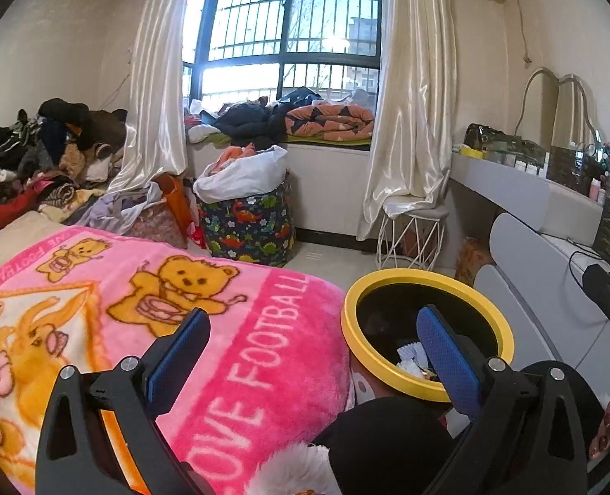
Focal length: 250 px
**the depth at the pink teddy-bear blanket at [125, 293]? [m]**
0.3

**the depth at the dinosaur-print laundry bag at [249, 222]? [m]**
1.2

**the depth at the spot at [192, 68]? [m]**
1.9

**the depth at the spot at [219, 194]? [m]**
1.1

